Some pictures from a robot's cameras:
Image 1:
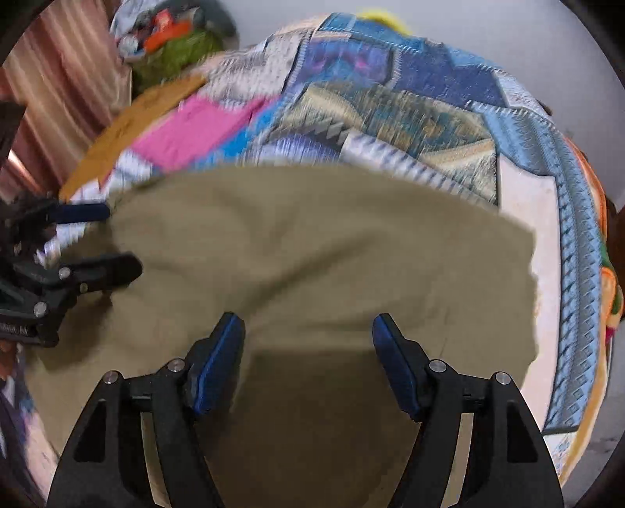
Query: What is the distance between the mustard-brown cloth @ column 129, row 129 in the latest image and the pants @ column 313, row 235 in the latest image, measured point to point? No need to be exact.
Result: 67 centimeters
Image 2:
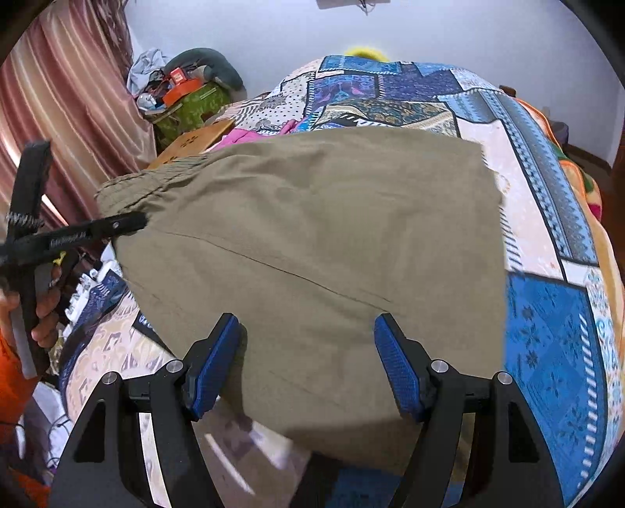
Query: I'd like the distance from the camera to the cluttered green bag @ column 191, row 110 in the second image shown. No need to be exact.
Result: 119 centimeters
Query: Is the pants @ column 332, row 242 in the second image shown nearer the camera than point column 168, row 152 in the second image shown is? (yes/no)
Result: yes
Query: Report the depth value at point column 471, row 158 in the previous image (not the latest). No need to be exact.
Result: 19 centimeters
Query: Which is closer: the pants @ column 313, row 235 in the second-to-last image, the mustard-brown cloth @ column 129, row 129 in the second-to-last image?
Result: the pants
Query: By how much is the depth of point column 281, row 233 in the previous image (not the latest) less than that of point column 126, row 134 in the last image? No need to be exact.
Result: 107 centimeters
